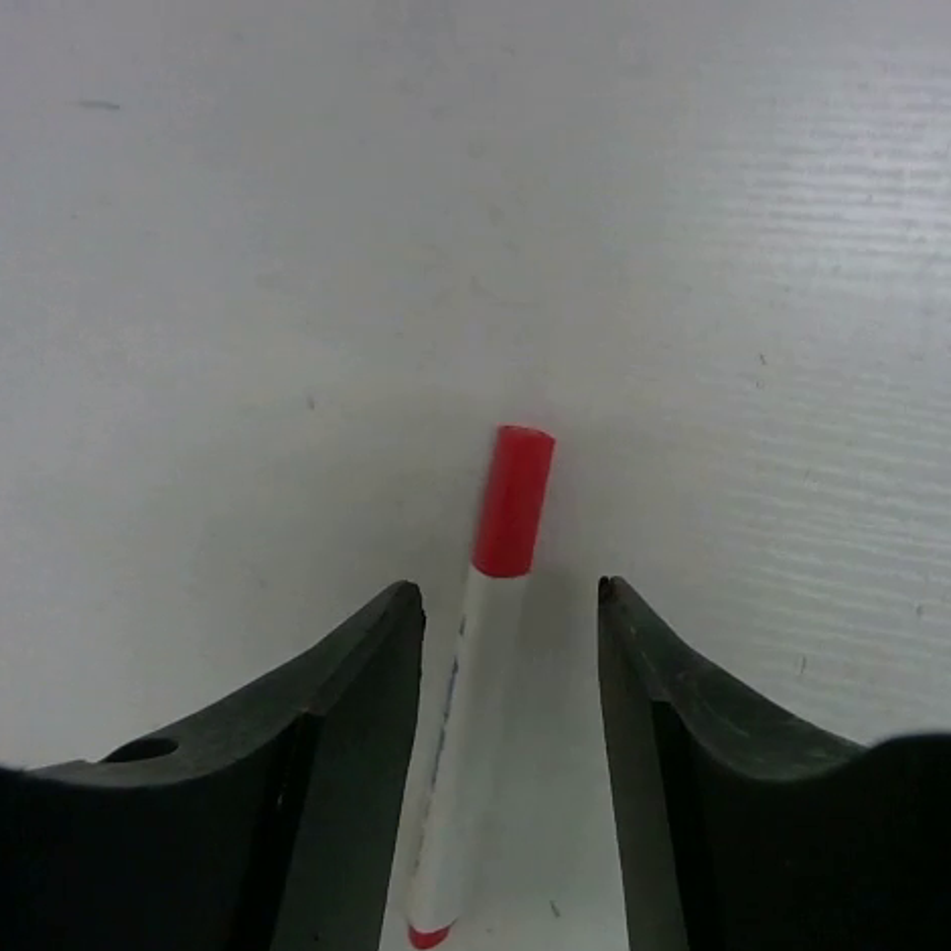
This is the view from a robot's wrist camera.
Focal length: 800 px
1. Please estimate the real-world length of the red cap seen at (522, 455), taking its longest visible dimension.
32 millimetres
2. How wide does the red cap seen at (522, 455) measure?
12 millimetres
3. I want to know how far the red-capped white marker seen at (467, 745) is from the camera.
182 millimetres
